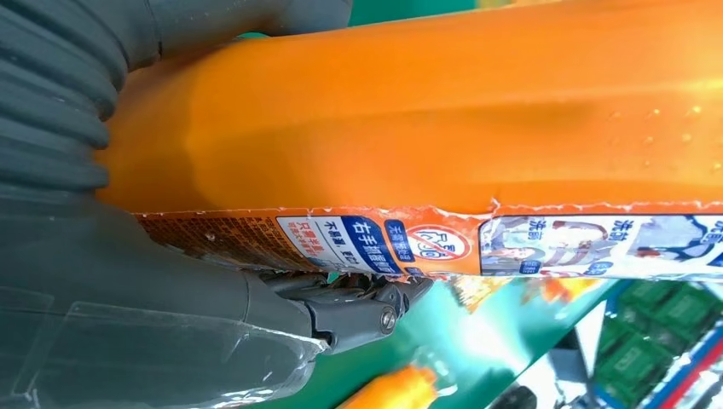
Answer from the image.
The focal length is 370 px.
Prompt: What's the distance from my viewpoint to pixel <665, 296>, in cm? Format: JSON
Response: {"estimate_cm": 225.6}

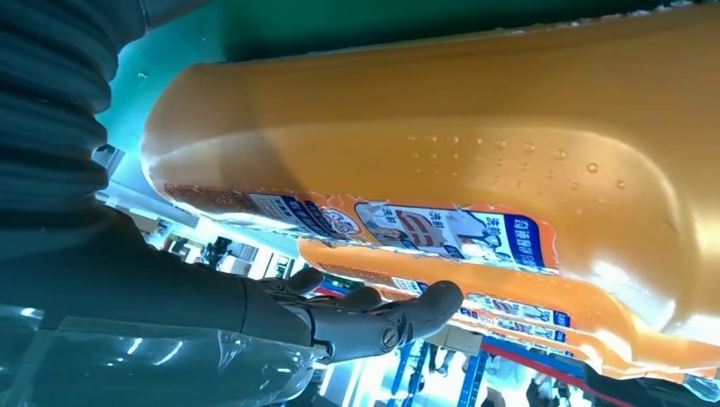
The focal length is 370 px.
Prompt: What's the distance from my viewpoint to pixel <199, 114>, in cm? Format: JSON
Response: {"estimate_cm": 13.7}

